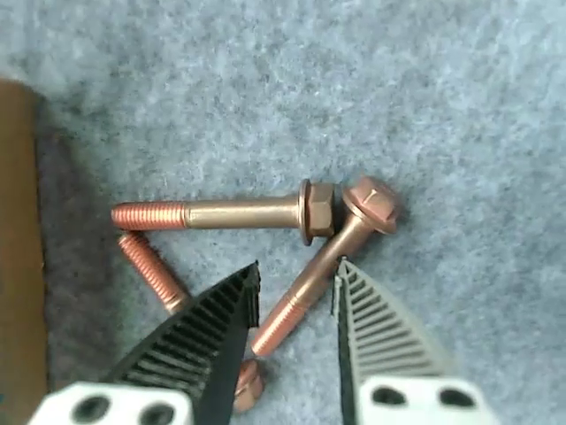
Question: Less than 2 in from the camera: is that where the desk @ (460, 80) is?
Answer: nope

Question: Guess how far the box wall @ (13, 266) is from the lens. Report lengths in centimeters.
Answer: 13.5 cm

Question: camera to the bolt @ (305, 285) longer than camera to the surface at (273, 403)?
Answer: nope

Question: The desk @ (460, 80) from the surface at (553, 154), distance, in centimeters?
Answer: 3.5 cm

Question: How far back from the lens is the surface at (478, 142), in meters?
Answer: 0.118 m

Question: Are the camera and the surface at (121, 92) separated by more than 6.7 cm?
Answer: yep

